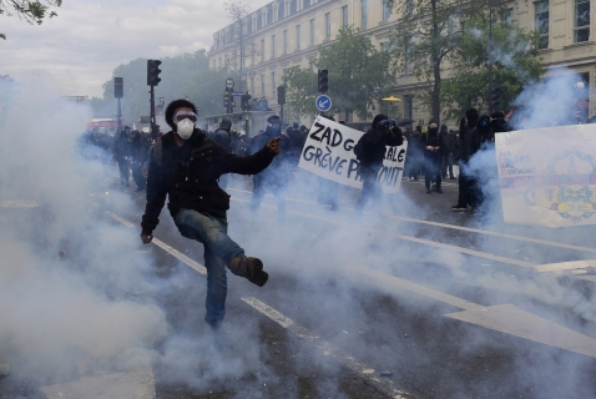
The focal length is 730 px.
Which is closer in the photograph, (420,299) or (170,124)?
(170,124)

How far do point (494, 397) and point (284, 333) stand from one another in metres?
1.79

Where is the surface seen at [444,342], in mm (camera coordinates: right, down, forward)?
(1010, 985, 5027)

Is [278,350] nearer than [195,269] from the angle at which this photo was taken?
Yes

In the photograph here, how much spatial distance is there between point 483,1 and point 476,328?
28835mm

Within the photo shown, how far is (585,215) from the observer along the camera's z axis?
10.1 meters

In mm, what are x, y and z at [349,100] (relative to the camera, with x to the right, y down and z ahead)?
(3124, -5999, 44070)

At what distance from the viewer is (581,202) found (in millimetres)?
10119

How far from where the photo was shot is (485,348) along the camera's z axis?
4.84 metres

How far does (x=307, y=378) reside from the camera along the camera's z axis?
170 inches

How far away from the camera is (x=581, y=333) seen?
515 cm

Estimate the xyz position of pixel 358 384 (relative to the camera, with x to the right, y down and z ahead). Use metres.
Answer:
(0.35, 1.07, 4.21)

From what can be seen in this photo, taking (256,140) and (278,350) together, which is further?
(256,140)

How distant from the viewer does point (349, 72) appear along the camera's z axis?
4317 cm

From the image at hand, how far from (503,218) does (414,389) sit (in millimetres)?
7662

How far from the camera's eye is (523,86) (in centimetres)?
2632

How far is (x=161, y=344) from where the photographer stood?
16.5 ft

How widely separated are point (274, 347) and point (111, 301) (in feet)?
6.55

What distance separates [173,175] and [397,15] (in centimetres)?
3349

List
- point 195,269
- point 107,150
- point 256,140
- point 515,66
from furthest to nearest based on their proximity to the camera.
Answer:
point 515,66
point 107,150
point 256,140
point 195,269

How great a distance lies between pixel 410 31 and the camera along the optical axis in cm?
3424

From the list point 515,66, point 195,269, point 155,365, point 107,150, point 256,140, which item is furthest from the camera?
point 515,66

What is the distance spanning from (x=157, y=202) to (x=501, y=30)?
2536 centimetres
